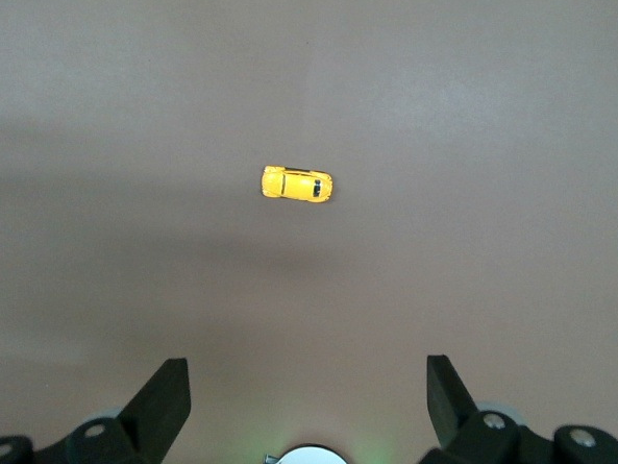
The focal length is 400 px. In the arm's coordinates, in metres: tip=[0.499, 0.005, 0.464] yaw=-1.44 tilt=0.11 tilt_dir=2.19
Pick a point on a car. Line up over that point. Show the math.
Car: at (297, 185)
Going straight down, the gripper lands at: (355, 203)
Error right in the image ≈ -0.079 m
Error up in the image ≈ 0.034 m
Image right, in the arm's axes = (cos(yaw), sin(yaw)) = (cos(-1.44), sin(-1.44)) = (0.130, -0.991)
Image up, in the arm's axes = (-sin(yaw), cos(yaw)) = (0.991, 0.130)
Move = error right × image right + error up × image up = -0.079 × (0.130, -0.991) + 0.034 × (0.991, 0.130) = (0.023, 0.083) m
Goal = tip + move = (0.499, 0.005) + (0.023, 0.083) = (0.522, 0.088) m
Distance to move = √(0.023² + 0.083²) = 0.086 m
Lined up already (within 0.02 m)? 0.086 ≥ 0.02, so no
